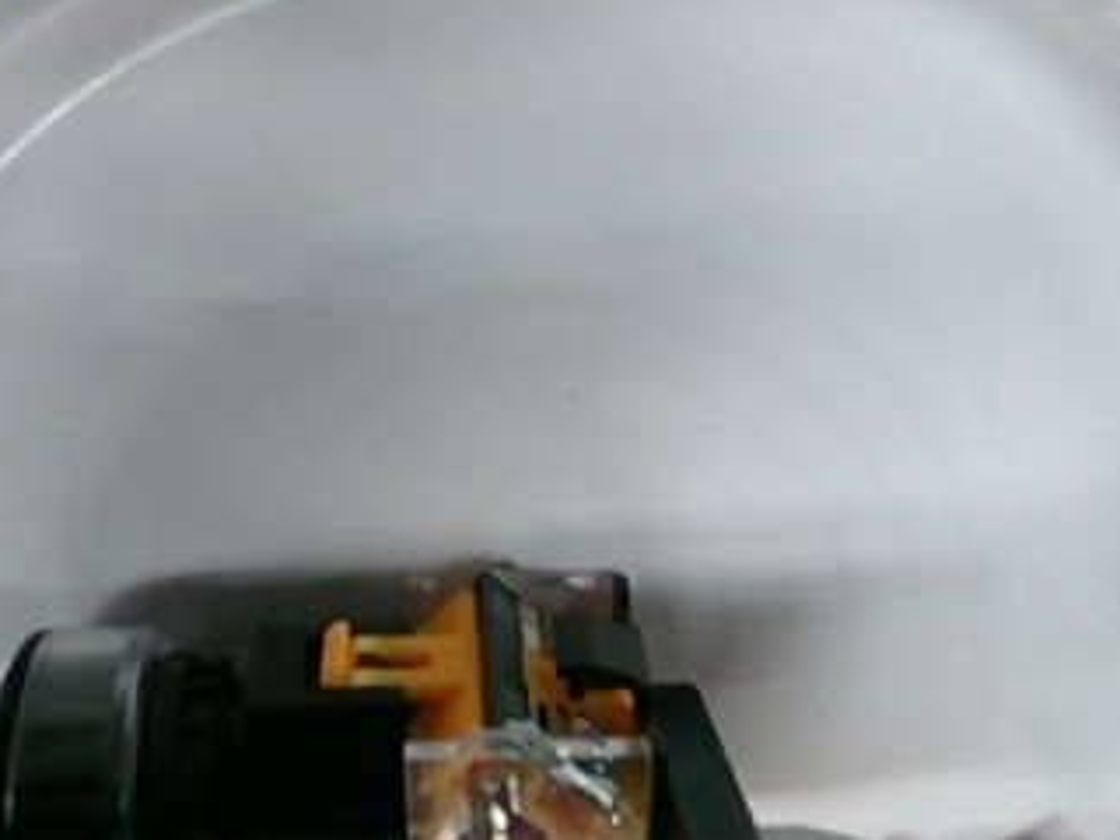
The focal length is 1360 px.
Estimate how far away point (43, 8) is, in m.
0.124
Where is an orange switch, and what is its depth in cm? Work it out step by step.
Location: (418, 785)
Opposite edges: (408, 829), (649, 754)
Size in the image = sqrt((649 - 408)^2 + (829 - 754)^2) = 252 px
Physical size ≈ 2.4 cm
Distance from the camera = focal length * physical size / size in the image = 1360 * 2.4 / 252 = 13.0 cm
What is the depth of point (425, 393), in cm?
14.4
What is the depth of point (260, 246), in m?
0.138
